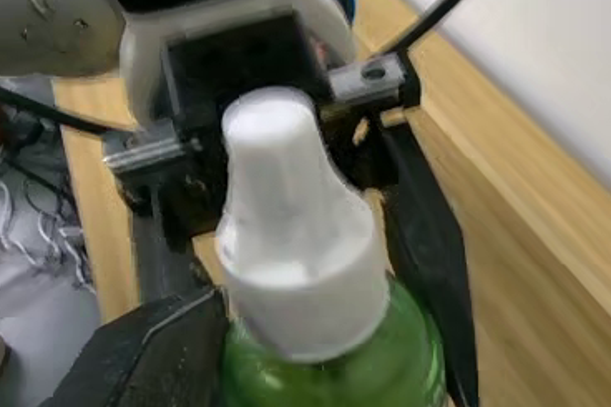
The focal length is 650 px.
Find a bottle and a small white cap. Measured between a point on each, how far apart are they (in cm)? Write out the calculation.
Bottle: pixel (334, 379), depth ≈ 10.9 cm
Small white cap: pixel (301, 250), depth ≈ 9.7 cm
Difference across the image ≈ 2.2 cm
Depth difference = 10.9 - 9.7 = 1.2 cm
Distance = sqrt(difference across the image^2 + depth difference^2) = sqrt(2.2^2 + 1.2^2) = 2.5 cm
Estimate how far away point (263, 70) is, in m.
0.15
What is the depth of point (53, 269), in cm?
125.9
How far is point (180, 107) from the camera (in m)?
0.15
